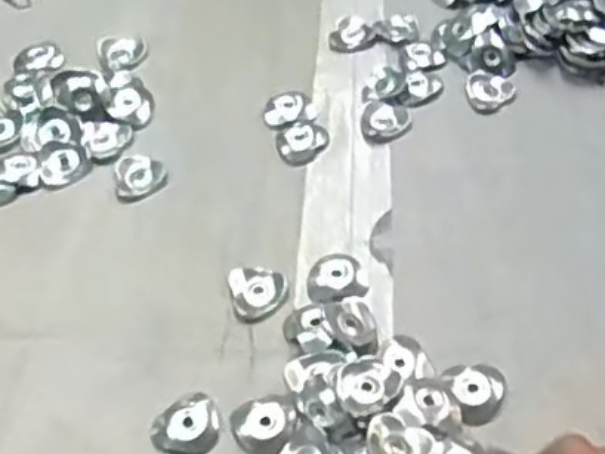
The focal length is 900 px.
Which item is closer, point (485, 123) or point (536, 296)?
point (536, 296)

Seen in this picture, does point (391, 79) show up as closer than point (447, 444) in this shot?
No

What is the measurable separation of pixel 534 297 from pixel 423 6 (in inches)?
11.51

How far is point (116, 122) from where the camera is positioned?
0.67 m

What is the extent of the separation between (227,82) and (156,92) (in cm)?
5.3

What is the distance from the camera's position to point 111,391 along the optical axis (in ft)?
1.73

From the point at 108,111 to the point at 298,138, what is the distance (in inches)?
5.59

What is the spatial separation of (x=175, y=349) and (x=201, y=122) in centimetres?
19.0

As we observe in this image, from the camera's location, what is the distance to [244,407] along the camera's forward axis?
1.700ft

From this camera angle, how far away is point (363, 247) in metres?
0.58

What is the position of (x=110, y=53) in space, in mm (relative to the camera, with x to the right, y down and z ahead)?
(-150, -136, 719)

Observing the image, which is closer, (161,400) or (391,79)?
(161,400)

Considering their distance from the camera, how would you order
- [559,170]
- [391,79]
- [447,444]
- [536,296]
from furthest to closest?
[391,79] > [559,170] > [536,296] > [447,444]

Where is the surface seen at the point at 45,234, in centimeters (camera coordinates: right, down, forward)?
(-16.7, 0.4, 61.0)

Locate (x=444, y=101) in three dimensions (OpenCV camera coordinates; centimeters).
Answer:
(10.4, -9.3, 65.0)

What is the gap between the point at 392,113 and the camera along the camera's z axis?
646mm

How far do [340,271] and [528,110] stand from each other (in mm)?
195

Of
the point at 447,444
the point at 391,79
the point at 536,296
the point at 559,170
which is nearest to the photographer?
the point at 447,444

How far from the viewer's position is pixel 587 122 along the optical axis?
0.62 m

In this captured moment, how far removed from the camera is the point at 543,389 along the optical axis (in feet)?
1.65

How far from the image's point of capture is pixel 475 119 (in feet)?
2.10

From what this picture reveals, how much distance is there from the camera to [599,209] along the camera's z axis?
0.57 metres

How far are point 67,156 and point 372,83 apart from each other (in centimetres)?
22.3
